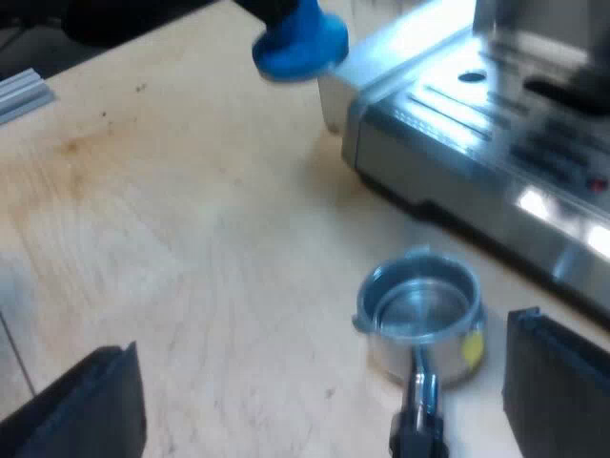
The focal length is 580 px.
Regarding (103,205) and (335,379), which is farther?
(103,205)

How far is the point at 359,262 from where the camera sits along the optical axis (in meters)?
0.355

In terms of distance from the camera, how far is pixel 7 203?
0.452 metres

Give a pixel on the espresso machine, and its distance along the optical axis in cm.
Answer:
(477, 142), 32.6 cm

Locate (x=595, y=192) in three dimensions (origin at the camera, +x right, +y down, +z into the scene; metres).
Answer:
(0.138, -0.023, 0.287)

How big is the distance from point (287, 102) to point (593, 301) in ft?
0.988

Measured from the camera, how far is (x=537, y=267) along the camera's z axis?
0.303m

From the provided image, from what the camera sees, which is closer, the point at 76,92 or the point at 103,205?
the point at 103,205

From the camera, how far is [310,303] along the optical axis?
13.32 inches

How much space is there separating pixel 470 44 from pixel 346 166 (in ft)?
0.385

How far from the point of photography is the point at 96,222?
0.420m

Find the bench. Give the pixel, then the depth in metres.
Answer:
(191, 239), 0.393 metres

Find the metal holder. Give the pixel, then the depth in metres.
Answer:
(419,310), 0.299 metres

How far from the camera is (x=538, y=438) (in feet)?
0.317

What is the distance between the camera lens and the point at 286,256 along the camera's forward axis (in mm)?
368

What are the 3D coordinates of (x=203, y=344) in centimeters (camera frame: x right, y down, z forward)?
(-6.2, 6.0, 33.0)

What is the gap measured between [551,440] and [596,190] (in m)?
0.227

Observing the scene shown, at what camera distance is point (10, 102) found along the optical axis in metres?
0.541

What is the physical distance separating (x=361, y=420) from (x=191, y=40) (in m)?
0.460

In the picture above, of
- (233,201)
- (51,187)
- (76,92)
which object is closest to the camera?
(233,201)
